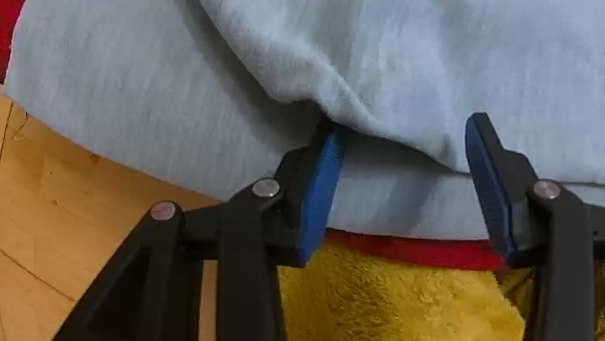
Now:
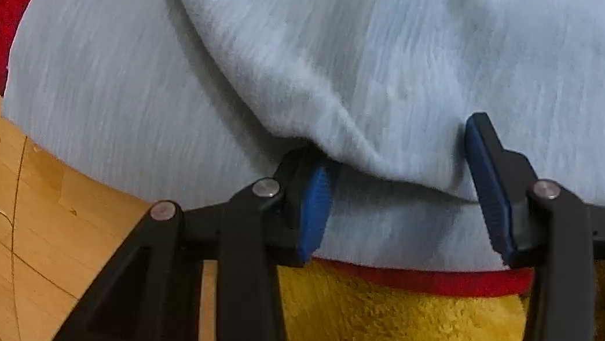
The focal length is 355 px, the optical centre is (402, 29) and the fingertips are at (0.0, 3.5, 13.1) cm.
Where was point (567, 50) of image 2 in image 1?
[536, 40]
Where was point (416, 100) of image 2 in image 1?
[404, 73]
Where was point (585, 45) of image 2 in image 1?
[554, 37]
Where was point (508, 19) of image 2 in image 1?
[484, 10]
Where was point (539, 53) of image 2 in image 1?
[512, 41]
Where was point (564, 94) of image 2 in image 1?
[533, 79]
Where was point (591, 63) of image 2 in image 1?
[558, 53]
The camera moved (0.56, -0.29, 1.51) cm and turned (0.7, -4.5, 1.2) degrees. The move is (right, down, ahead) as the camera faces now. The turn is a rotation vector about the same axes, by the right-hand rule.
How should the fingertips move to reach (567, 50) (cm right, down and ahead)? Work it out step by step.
Match in image 1: (536, 40)
Lens distortion: too large to triangulate
Depth ≈ 14.8 cm
Right of the camera ≈ 7.4 cm
Down from the camera ≈ 1.0 cm
Offset = (right, down, depth) - fingertips = (7.4, 1.0, 14.8) - (0.0, 3.5, 13.1) = (7.4, -2.5, 1.7) cm
If I closed now, would that point be between the fingertips? no
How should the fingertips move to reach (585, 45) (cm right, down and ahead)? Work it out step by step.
Match in image 1: (554, 37)
Lens distortion: too large to triangulate
Depth ≈ 15.3 cm
Right of the camera ≈ 8.7 cm
Down from the camera ≈ 0.8 cm
Offset = (right, down, depth) - fingertips = (8.7, 0.8, 15.3) - (0.0, 3.5, 13.1) = (8.7, -2.7, 2.2) cm
If I closed now, would that point be between the fingertips? no
